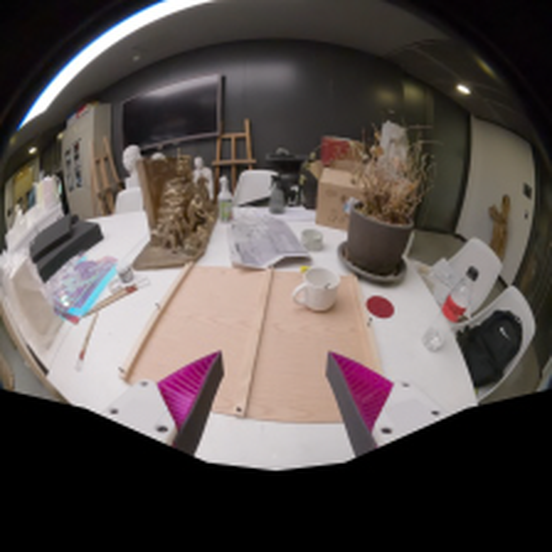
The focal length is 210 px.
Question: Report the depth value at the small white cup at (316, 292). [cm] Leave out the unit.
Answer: 49.6

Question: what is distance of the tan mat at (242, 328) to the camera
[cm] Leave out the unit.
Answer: 49.9

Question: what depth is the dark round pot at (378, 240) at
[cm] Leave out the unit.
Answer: 58.3

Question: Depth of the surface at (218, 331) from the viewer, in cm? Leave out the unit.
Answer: 48.9

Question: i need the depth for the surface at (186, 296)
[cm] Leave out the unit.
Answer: 58.0

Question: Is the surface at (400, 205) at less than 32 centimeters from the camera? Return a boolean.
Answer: false

